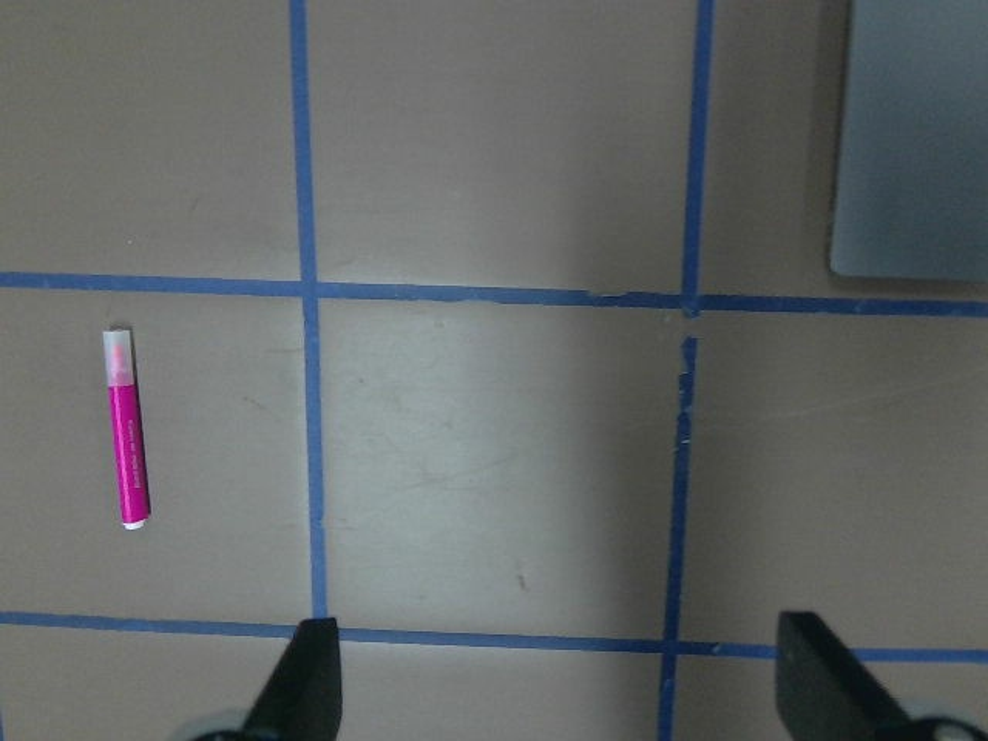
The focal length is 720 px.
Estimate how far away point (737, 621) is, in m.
0.490
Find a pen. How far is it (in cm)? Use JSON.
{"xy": [125, 412], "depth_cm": 46.6}
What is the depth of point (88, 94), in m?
0.438
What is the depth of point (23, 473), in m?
0.485
